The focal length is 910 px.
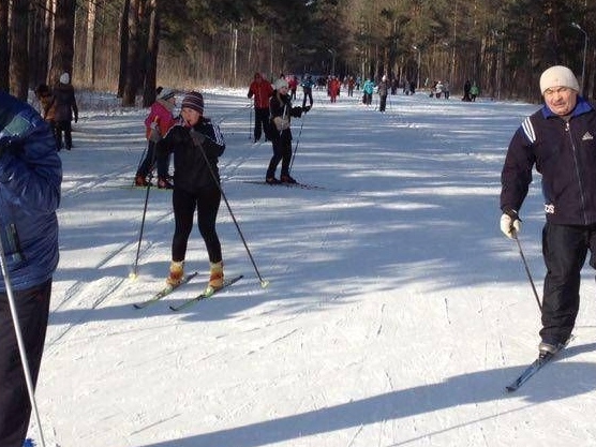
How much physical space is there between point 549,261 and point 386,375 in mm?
1352

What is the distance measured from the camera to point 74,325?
6.54 meters

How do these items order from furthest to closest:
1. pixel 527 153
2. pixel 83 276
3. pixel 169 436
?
1. pixel 83 276
2. pixel 527 153
3. pixel 169 436

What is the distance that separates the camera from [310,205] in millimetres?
12622

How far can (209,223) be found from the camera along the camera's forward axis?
7717 millimetres

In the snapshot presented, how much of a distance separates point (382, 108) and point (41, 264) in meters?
38.9

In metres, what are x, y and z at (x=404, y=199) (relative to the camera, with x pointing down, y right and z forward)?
(-0.35, 1.54, 13.39)

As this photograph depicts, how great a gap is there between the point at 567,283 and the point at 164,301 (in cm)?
309

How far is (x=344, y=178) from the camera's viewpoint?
52.2ft

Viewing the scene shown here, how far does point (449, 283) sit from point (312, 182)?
7.04 meters

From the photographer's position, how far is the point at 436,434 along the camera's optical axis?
193 inches

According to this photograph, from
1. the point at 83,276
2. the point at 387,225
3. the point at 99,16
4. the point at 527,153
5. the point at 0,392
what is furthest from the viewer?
the point at 99,16

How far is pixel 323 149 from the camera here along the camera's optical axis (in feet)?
70.0

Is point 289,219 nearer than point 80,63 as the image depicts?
Yes

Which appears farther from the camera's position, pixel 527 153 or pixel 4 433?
pixel 527 153

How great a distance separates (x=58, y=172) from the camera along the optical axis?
3.59 m

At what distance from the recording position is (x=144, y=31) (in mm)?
36141

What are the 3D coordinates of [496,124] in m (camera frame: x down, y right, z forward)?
(-3.80, 7.56, 35.12)

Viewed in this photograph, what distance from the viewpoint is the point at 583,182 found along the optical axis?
581 centimetres

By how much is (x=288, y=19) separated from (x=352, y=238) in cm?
2134

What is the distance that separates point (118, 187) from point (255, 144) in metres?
8.49

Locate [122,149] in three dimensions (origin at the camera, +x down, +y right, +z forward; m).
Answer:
(-1.61, -3.83, 19.48)

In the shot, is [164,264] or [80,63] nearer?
[164,264]
